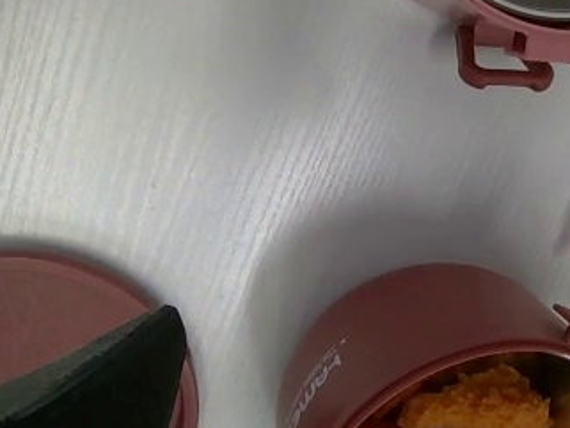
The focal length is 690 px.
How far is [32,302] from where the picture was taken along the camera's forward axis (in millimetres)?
296

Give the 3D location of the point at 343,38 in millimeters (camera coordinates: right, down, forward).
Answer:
(24, -71, 281)

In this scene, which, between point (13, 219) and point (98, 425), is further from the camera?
point (13, 219)

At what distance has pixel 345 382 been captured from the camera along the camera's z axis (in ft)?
0.80

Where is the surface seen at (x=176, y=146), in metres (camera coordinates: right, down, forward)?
(-0.042, -0.027, 0.287)

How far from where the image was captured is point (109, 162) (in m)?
0.29

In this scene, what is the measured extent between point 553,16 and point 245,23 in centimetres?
11.6

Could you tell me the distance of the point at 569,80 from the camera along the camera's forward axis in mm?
296

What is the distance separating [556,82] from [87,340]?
0.23 meters

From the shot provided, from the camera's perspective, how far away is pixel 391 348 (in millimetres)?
242

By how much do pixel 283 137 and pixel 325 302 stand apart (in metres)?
0.08

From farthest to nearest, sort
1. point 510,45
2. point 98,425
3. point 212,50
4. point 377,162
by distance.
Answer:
point 377,162, point 212,50, point 510,45, point 98,425

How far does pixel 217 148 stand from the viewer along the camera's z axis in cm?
28.9

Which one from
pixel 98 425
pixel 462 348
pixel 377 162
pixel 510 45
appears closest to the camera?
pixel 98 425

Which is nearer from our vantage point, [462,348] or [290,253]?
[462,348]

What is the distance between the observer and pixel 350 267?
31.2cm

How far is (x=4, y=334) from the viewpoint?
299 millimetres

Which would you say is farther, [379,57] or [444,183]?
[444,183]

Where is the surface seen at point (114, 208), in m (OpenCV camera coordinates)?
(-0.067, -0.002, 0.292)

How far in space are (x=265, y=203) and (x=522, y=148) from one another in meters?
0.12

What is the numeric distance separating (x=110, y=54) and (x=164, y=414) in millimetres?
172

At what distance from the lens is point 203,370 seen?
31.9cm

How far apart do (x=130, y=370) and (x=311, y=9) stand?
191 mm
